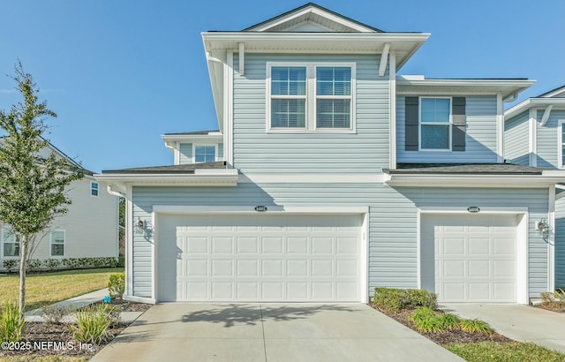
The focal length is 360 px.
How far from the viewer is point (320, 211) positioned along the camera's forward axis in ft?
28.1

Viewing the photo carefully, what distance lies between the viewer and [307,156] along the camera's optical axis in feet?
28.3

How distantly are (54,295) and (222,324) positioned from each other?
622 cm

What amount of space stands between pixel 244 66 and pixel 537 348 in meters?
7.72

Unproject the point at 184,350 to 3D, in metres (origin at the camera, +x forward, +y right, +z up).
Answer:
(5.22, -1.42, -2.45)

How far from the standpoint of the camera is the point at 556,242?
10.7 m

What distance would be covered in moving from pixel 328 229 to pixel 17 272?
1622cm

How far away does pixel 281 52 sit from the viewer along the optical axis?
8.65m

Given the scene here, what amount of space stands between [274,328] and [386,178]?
13.9 ft

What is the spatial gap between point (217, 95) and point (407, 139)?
5.97 meters

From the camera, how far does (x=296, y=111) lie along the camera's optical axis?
869 centimetres

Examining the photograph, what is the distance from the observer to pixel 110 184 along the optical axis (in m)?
9.17

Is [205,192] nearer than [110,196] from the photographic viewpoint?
Yes

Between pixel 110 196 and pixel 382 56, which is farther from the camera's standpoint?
pixel 110 196

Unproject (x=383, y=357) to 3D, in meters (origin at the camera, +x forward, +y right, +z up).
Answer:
(5.05, 1.41, -2.46)

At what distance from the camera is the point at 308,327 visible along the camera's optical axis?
646 centimetres

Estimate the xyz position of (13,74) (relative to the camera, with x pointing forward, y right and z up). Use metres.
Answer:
(6.42, -4.77, 1.89)

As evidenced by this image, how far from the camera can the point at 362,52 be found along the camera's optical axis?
8688mm

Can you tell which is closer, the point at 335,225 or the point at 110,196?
the point at 335,225

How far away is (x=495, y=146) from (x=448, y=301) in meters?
4.48

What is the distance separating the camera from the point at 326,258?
8.66 metres
